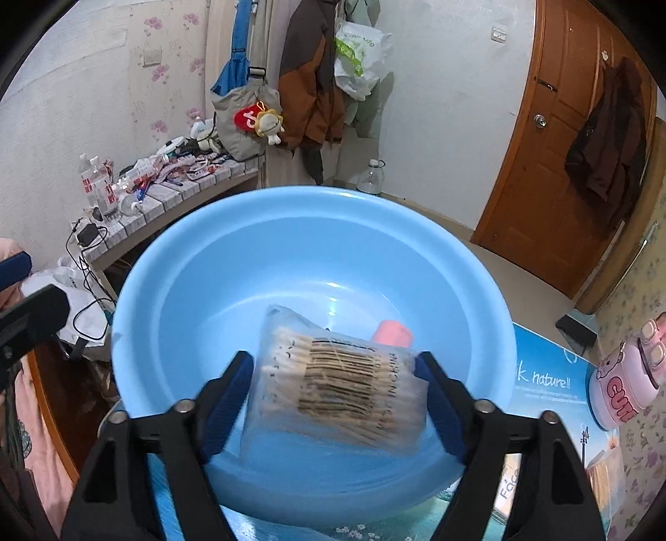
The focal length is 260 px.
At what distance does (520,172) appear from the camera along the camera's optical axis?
1027 mm

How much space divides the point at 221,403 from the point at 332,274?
198 mm

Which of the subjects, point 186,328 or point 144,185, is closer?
point 186,328

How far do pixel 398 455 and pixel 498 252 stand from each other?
167.0 cm

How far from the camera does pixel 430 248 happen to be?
21.1 cm

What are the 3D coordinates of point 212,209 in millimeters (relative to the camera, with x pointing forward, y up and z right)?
(197, 66, -106)

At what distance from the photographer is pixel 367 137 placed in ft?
3.93

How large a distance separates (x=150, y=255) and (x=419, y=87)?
4.983 feet

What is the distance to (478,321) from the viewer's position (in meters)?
0.15

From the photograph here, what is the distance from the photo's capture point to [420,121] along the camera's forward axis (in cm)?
116.9

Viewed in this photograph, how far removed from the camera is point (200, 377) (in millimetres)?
162

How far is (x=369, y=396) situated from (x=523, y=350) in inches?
10.49

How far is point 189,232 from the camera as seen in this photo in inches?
7.11

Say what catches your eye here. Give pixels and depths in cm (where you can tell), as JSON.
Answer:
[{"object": "pink cartoon container", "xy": [624, 383]}, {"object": "light blue basin", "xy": [200, 300], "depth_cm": 19.4}]

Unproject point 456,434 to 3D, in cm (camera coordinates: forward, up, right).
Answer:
(6.4, -4.8, 3.9)

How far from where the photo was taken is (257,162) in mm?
943

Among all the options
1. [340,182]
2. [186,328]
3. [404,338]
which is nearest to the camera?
[186,328]

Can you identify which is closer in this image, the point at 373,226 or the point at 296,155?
the point at 373,226
